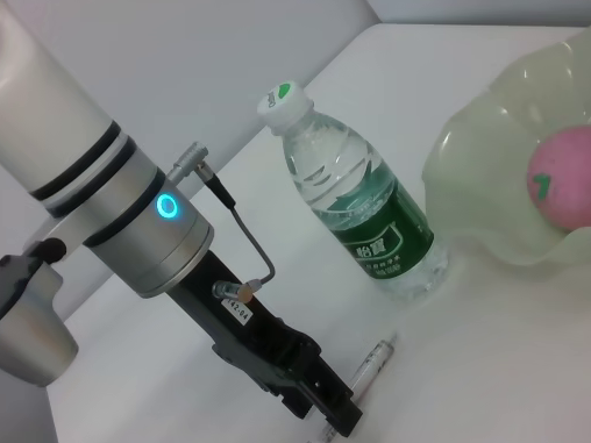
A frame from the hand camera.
Prompt: Find the pen. Give the pixel, then the depth in cm.
Response: <369, 368>, 47.3 centimetres

Prompt: How far is the bottle at pixel <362, 214> to the spot at <223, 287>? Reply in plain English.
Response: The vector from the bottle at pixel <362, 214> to the spot at <223, 287> has a length of 11.2 centimetres.

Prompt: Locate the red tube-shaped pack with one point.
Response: I can't answer that: there isn't a red tube-shaped pack in the photo.

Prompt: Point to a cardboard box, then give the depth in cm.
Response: I don't see any cardboard box in this image.

